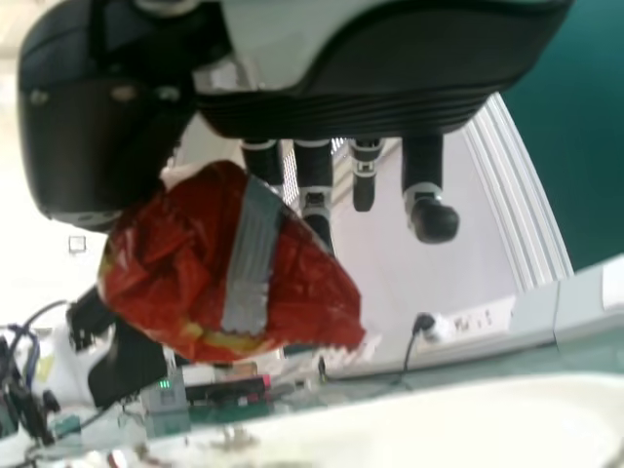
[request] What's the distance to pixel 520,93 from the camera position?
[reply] Approx. 0.645 m.
